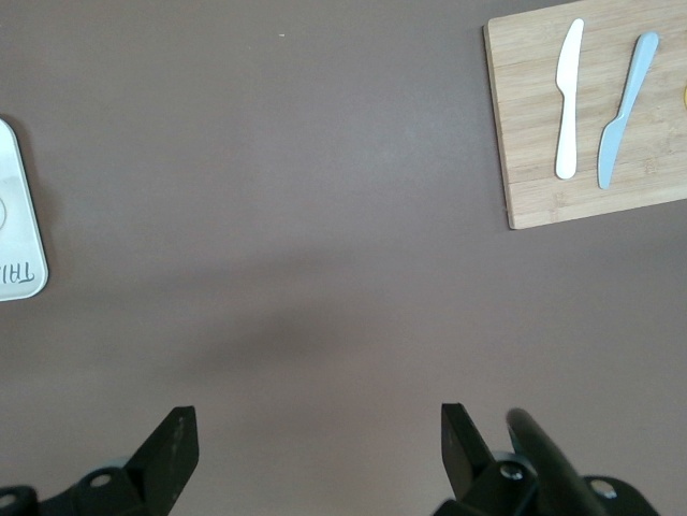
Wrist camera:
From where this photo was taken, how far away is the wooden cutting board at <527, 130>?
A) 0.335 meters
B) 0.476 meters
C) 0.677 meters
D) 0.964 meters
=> B
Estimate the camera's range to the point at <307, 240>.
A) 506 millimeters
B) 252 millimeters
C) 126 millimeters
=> A
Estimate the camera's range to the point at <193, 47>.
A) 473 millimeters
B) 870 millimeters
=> A
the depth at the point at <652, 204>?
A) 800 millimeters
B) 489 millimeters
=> B
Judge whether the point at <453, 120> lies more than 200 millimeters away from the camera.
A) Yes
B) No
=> A
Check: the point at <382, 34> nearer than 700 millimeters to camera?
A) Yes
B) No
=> A
